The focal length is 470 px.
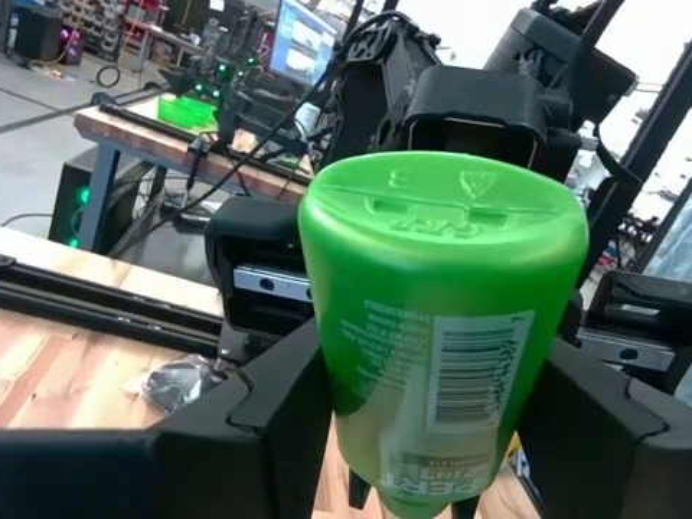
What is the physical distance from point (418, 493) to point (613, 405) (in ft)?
0.144

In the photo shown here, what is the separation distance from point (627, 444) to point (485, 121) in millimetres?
120

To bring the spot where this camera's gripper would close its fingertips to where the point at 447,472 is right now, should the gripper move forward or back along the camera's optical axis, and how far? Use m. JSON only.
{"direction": "back", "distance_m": 0.024}

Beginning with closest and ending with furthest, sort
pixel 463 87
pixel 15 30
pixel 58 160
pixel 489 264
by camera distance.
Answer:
pixel 489 264 < pixel 463 87 < pixel 58 160 < pixel 15 30

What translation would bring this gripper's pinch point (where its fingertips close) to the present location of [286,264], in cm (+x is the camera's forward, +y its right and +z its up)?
(9.1, -4.2, 1.8)

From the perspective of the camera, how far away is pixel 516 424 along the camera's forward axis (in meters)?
0.086

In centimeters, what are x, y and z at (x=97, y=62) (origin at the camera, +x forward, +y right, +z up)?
(517.3, -267.0, 212.0)

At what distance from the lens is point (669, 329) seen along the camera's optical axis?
0.160m

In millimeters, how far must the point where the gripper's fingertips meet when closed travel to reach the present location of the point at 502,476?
603

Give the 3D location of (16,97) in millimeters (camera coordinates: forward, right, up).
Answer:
(4199, -2848, 1406)

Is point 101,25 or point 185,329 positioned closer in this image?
point 185,329

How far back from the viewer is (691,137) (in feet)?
10.943

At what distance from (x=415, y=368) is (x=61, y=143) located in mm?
4327

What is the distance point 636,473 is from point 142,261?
8.357 ft

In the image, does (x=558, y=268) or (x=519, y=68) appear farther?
(x=519, y=68)

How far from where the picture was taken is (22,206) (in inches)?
102.89

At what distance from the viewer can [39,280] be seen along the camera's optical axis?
0.597 metres

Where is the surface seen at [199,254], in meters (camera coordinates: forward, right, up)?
(2.728, -0.833, 0.028)

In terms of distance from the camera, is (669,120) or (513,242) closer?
(513,242)

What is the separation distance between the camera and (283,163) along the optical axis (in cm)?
181.2

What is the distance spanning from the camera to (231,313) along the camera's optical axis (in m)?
0.210

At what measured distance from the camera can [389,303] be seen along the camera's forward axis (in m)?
0.065

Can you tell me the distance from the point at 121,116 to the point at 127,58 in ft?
13.604

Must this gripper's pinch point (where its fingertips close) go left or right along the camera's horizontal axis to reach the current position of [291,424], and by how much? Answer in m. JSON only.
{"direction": "left", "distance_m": 0.025}

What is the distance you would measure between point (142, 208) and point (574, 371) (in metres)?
2.805

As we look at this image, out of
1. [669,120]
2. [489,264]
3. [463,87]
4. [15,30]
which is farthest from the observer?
[15,30]

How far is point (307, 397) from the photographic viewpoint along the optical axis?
3.10 inches
